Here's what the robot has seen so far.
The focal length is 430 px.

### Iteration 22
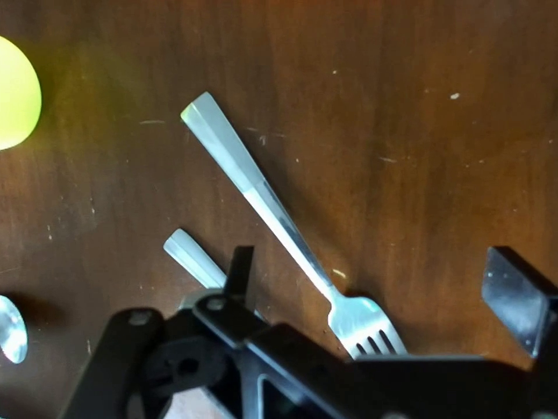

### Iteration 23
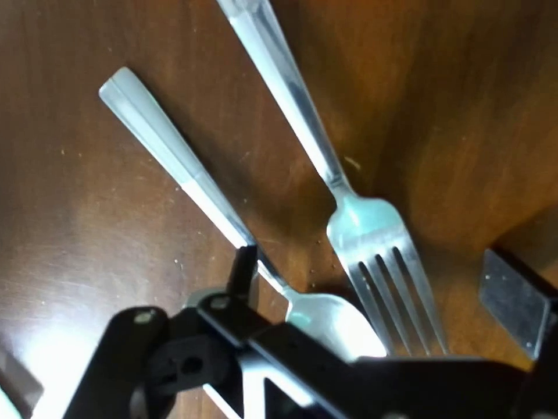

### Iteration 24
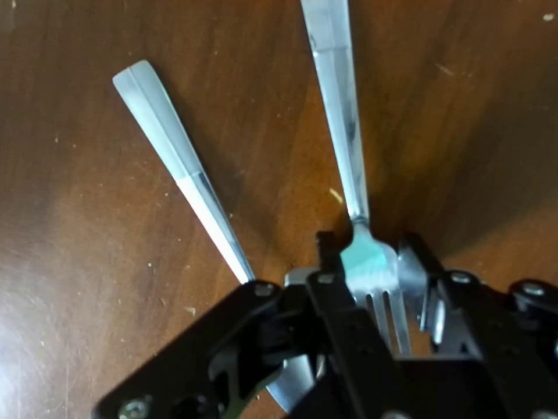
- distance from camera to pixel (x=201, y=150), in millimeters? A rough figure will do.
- 168 mm.
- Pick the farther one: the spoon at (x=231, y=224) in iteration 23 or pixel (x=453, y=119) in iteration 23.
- The spoon at (x=231, y=224) in iteration 23.
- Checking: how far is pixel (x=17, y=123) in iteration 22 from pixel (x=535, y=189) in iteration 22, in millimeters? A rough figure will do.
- 251 mm.
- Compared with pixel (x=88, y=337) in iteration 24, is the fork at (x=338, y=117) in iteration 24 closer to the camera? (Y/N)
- Y.
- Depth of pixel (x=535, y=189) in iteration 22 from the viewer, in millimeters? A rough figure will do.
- 187 mm.
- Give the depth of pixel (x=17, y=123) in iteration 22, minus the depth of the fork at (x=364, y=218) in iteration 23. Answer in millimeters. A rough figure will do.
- 64 mm.
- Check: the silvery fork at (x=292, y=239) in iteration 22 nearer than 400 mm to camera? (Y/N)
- Y.
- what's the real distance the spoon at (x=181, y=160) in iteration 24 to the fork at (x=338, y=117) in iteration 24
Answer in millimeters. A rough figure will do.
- 63 mm.
